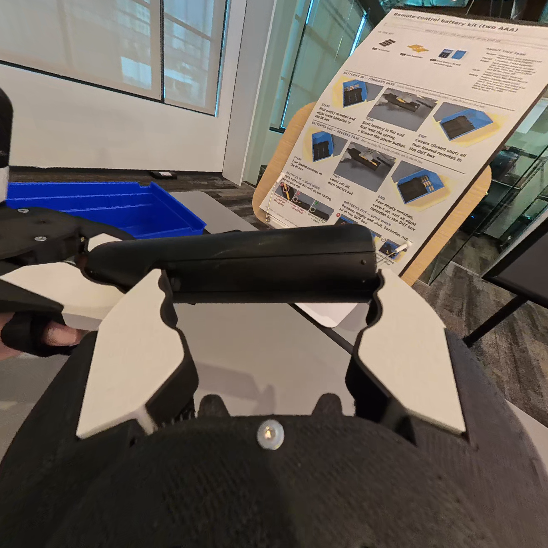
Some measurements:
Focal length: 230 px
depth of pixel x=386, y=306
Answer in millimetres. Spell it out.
ninety-two millimetres
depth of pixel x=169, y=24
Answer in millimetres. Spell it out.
two thousand two hundred fifty-four millimetres
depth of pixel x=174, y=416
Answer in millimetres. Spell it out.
seventy millimetres
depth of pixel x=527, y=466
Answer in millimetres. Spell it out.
forty-nine millimetres
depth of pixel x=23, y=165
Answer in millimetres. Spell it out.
one thousand nine hundred seventy-nine millimetres
